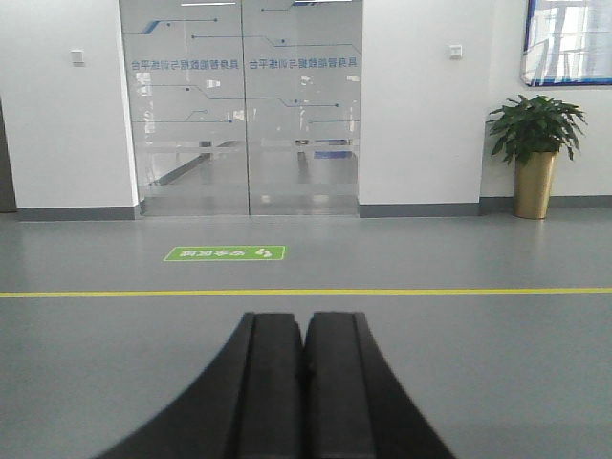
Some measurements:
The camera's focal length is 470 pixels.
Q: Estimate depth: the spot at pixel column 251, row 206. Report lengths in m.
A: 3.979 m.
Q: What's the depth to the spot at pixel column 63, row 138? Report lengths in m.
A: 3.857 m.
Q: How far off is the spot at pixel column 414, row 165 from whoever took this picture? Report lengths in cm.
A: 383.9 cm.
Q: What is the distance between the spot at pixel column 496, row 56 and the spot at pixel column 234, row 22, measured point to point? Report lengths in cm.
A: 211.5 cm.
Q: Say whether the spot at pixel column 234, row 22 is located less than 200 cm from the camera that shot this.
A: No.
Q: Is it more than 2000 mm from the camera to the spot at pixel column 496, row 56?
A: Yes.
